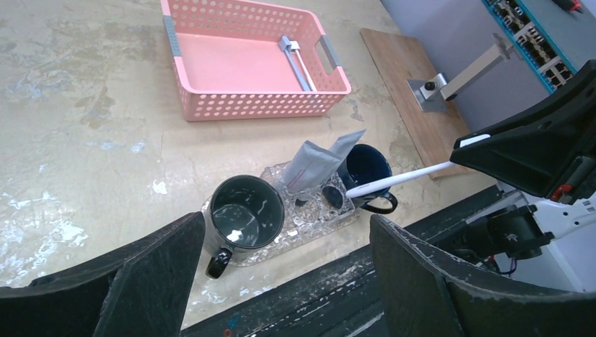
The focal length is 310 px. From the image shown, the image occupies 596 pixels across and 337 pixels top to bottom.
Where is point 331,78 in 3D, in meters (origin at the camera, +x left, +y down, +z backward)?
(-0.064, -0.171, -0.591)

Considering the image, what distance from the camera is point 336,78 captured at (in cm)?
57.8

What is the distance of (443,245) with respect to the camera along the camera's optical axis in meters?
0.60

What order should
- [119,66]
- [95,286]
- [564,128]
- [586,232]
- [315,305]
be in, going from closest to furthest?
1. [95,286]
2. [564,128]
3. [315,305]
4. [119,66]
5. [586,232]

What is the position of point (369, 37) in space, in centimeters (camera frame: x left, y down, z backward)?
(-19.0, -34.9, -82.2)

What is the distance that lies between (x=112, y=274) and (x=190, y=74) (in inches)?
19.90

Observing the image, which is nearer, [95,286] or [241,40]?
[95,286]

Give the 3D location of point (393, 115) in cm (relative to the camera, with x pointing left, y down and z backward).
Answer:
(-22.3, -12.4, -71.8)

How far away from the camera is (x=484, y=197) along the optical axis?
0.73 meters

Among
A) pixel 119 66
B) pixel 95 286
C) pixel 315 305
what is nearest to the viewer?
pixel 95 286

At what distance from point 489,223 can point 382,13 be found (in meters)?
0.69

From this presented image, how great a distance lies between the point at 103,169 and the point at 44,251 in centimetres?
11.2

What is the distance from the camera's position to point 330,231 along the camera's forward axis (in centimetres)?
50.4

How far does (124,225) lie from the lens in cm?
38.5

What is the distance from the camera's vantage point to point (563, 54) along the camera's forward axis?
428 millimetres

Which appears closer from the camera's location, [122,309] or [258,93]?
[122,309]

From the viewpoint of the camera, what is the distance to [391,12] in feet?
3.29

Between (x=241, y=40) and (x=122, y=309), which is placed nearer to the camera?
(x=122, y=309)

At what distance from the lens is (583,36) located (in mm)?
507

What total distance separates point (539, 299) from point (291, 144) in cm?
51.5

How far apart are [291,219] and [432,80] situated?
53.6 cm

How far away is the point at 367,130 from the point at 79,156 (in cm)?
50.5

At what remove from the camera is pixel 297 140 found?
22.18 inches
